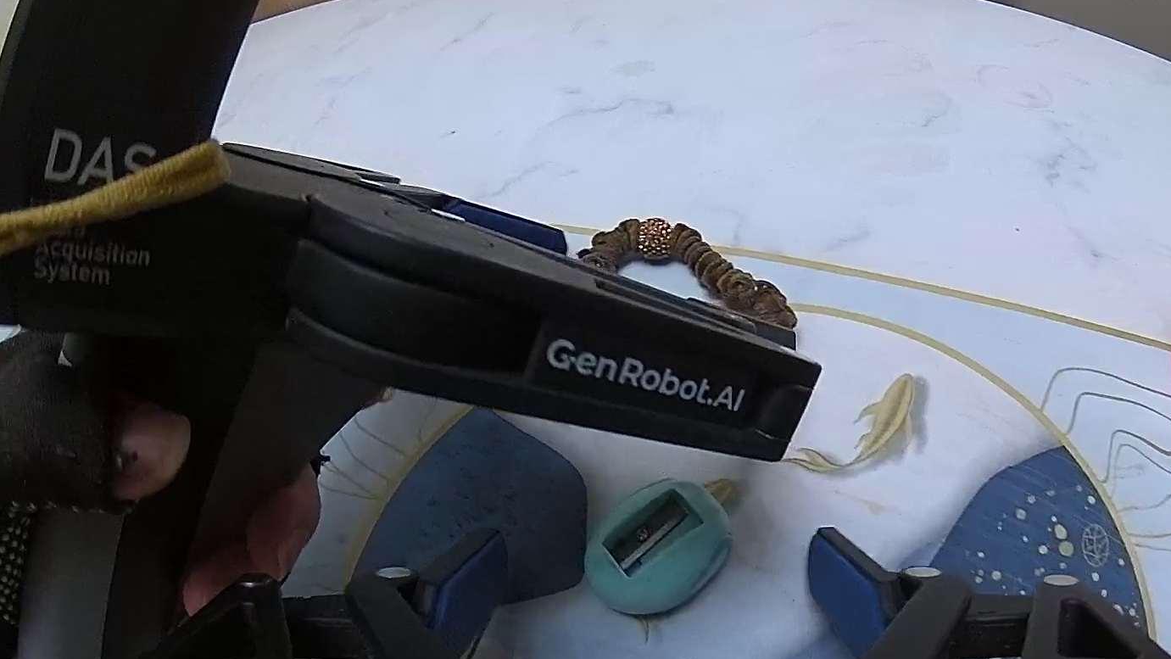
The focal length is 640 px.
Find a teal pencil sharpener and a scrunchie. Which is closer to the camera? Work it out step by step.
Teal pencil sharpener: at (659, 550), depth ≈ 15.3 cm
Scrunchie: at (707, 268), depth ≈ 21.7 cm
Depths: 15.3 < 21.7
Closer: teal pencil sharpener
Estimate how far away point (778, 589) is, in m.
0.163
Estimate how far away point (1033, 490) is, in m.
0.166
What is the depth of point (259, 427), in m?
0.098
